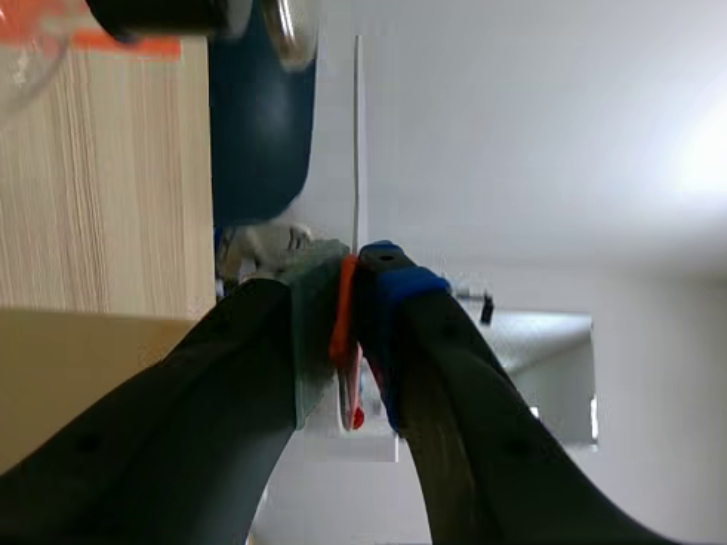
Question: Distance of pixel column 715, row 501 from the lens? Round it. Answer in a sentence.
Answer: The range from the camera to pixel column 715, row 501 is 7 ft.

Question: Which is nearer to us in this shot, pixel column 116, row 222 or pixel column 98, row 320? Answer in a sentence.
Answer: Pixel column 116, row 222 and pixel column 98, row 320 differ in depth, and the closer of them is pixel column 98, row 320.

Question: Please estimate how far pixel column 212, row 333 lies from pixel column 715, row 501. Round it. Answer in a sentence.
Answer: The distance separating pixel column 212, row 333 and pixel column 715, row 501 is roughly 9 ft.

